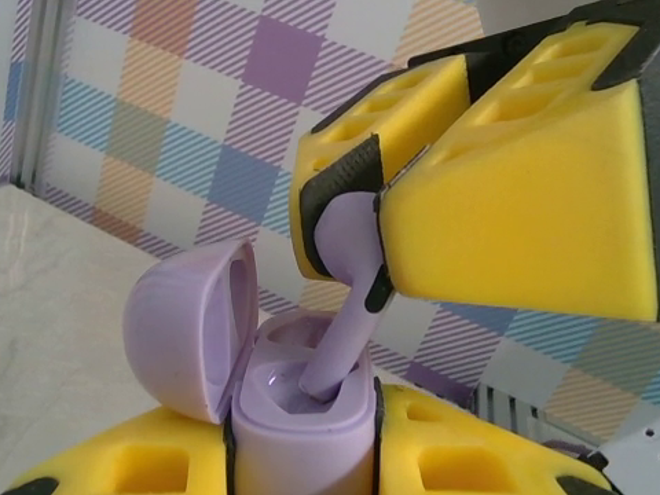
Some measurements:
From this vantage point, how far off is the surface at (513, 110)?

approx. 3 inches

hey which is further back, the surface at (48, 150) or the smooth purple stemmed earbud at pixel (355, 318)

the surface at (48, 150)

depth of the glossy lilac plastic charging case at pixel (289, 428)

approx. 3 inches

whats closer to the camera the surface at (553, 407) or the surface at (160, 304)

the surface at (160, 304)

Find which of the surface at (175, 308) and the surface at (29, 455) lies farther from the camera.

the surface at (29, 455)

